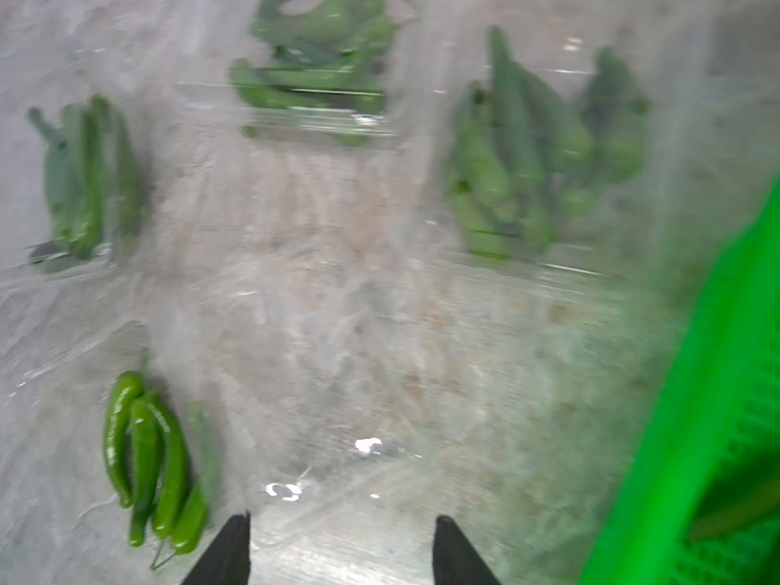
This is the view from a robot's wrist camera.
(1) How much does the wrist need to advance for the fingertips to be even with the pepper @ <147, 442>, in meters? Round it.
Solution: 0.15 meters.
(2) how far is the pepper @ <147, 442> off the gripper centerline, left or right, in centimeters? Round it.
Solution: Left 16 centimeters.
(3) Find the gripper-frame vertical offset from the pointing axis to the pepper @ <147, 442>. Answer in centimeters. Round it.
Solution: Down 11 centimeters.
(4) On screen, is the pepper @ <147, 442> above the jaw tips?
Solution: Yes.
